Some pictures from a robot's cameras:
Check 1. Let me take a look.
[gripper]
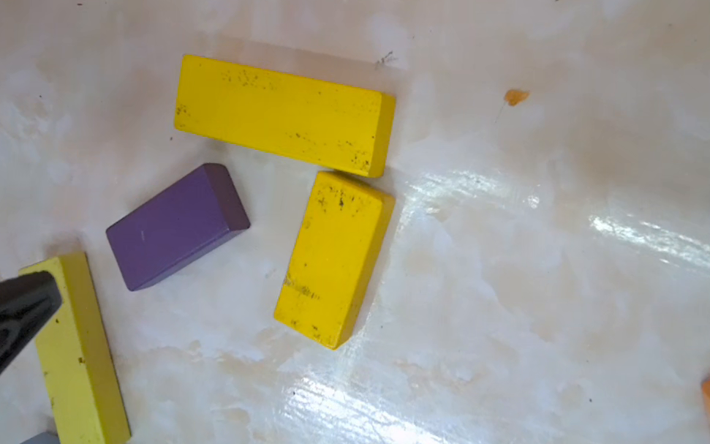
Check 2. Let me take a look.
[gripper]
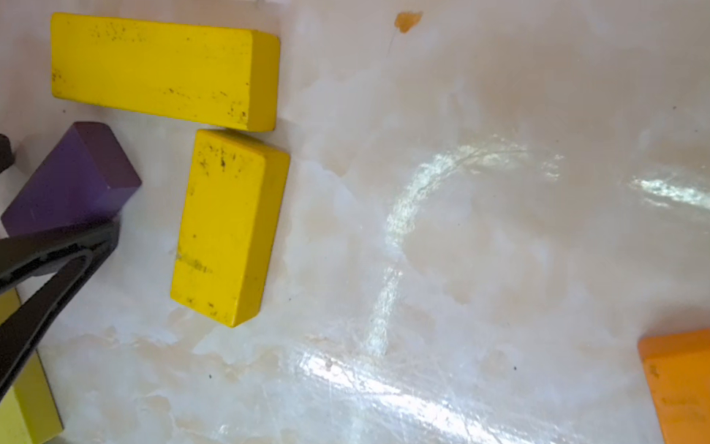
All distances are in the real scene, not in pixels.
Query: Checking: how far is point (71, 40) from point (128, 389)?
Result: 13.5 cm.
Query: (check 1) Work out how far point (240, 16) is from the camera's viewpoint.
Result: 21.9 cm.
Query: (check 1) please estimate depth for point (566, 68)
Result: 17.0 cm.
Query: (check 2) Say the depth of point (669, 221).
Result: 12.9 cm.
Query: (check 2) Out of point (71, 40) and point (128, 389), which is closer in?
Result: Point (71, 40).
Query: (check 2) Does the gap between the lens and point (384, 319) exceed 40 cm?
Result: No.
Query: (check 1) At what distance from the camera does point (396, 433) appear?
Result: 20.2 cm.
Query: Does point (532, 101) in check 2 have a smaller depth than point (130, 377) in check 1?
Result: Yes.
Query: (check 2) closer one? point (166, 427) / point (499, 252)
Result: Point (499, 252).
